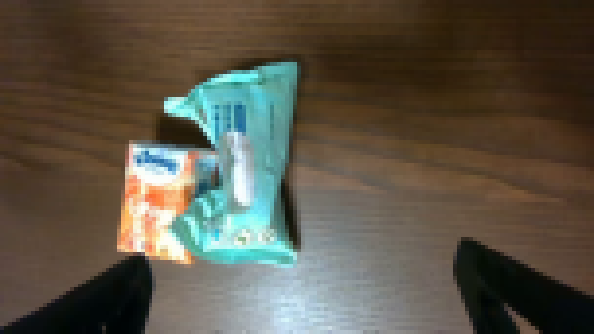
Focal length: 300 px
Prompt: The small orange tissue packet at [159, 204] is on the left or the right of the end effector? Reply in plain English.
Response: Left, no doubt.

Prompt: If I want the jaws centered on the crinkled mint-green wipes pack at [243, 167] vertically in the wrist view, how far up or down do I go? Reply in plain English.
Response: A correction of 0.2 centimetres up.

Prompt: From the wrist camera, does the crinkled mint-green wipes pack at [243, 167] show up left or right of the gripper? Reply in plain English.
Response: It's left for the crinkled mint-green wipes pack at [243, 167].

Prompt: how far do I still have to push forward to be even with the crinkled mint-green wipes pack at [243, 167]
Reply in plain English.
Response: Close to 7.8 centimetres.

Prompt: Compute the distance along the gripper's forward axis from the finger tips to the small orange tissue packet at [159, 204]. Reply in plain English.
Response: Roughly 8.2 centimetres.

